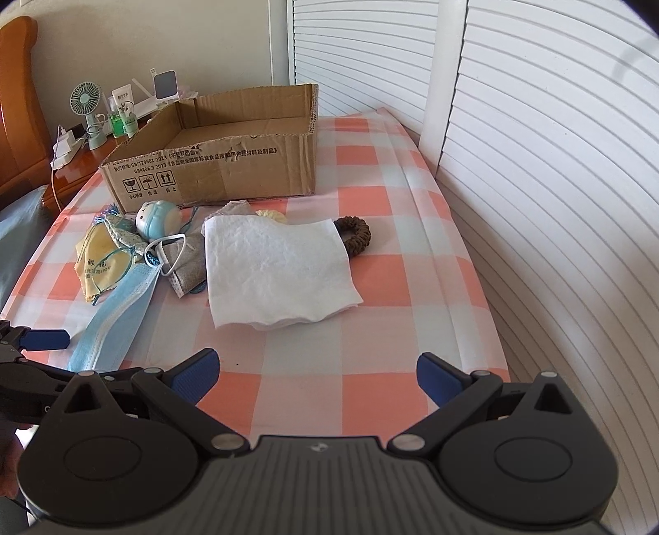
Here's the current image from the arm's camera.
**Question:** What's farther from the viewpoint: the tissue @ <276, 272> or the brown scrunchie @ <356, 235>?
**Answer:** the brown scrunchie

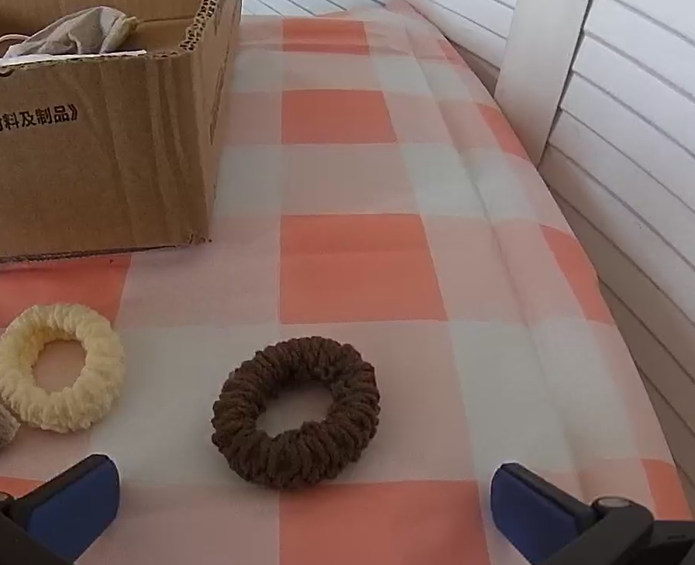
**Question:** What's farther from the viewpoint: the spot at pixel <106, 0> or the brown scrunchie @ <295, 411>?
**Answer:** the spot at pixel <106, 0>

